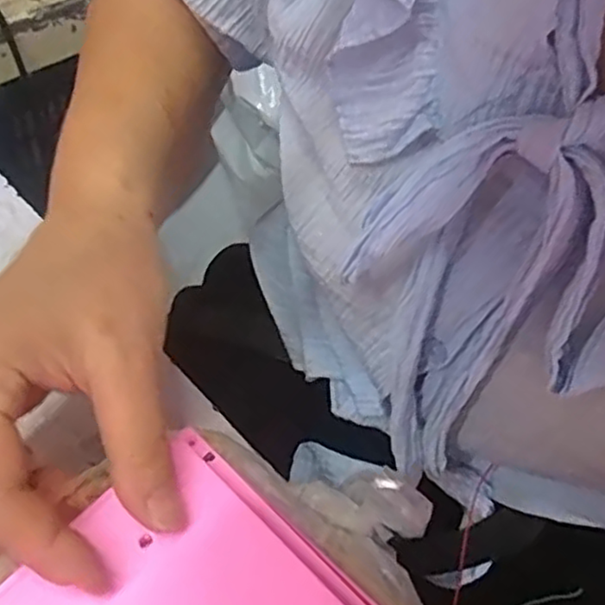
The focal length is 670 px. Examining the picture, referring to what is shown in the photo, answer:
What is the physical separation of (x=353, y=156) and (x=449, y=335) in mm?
78

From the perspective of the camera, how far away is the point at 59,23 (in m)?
0.503

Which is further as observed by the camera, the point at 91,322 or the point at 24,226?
the point at 24,226

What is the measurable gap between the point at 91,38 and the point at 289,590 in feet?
0.901

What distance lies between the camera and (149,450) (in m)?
0.216

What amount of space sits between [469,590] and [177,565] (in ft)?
0.647

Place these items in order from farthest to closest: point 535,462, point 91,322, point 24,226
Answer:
point 24,226 → point 535,462 → point 91,322

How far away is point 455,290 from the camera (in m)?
0.256

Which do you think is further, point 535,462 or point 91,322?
point 535,462

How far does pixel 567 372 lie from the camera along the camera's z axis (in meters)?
0.231

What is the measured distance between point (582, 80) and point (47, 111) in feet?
1.464

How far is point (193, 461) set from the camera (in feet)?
0.827

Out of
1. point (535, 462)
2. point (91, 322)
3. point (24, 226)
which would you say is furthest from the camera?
point (24, 226)

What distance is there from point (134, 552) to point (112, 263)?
0.314 ft

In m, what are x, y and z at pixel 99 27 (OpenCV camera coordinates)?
(-0.106, -0.144, 0.339)

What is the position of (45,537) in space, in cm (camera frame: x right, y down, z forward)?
(-7.6, 6.9, 19.7)

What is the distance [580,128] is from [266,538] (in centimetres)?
16.5

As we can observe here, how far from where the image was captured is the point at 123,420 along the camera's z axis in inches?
8.42

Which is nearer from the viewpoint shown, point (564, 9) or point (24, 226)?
point (564, 9)

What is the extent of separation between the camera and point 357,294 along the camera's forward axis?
28.7 cm

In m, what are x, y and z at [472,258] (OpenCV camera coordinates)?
(0.061, -0.016, 0.247)

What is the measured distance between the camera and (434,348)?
27.4 cm

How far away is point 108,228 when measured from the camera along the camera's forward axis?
22.9 cm
